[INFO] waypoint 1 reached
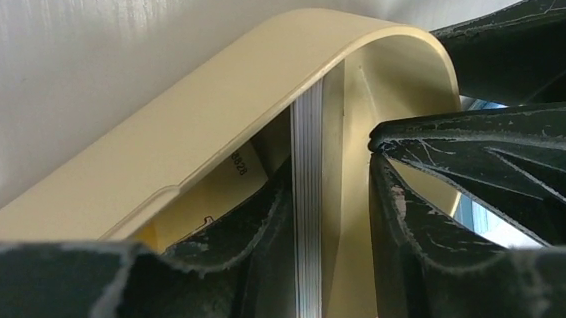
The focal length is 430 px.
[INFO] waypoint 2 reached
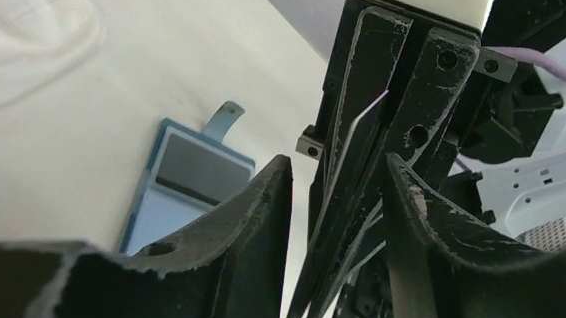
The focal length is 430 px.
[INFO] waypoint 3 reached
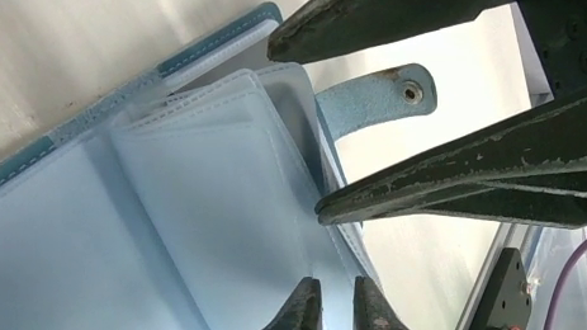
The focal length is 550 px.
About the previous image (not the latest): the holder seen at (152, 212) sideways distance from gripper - left 14.6 cm
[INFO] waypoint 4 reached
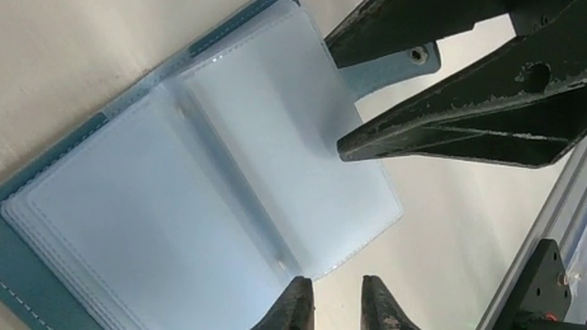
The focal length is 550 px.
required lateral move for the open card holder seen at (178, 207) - left
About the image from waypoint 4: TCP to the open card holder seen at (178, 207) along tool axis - 3.9 cm
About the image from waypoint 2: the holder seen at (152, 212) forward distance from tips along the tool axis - 7.2 cm
